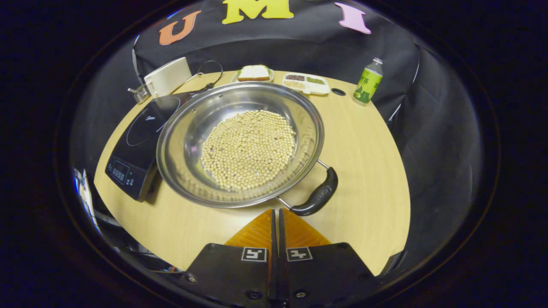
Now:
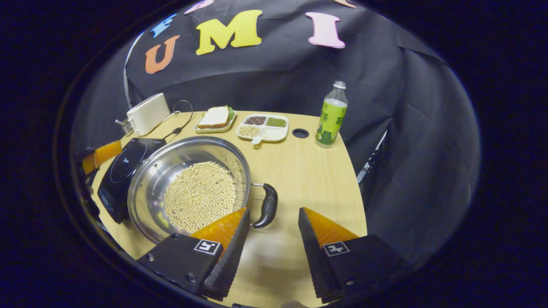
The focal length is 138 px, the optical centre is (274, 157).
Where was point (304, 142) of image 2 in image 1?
[344, 99]
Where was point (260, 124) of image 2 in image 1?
[301, 80]
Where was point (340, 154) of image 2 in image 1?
[374, 112]
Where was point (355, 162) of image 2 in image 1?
hidden
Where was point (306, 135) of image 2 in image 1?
[343, 94]
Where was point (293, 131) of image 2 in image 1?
[332, 90]
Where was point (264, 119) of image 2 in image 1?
[303, 77]
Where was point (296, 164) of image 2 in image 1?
[346, 115]
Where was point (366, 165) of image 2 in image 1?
hidden
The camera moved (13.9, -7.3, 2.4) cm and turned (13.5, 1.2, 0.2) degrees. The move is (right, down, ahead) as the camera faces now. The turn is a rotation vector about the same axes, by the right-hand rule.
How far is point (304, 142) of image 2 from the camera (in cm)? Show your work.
Match in image 1: (344, 99)
Lens distortion: too large to triangulate
Depth by eye ≈ 40.9 cm
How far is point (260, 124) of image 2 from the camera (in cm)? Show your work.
Match in image 1: (301, 80)
Lens distortion: too large to triangulate
Depth by eye ≈ 46.1 cm
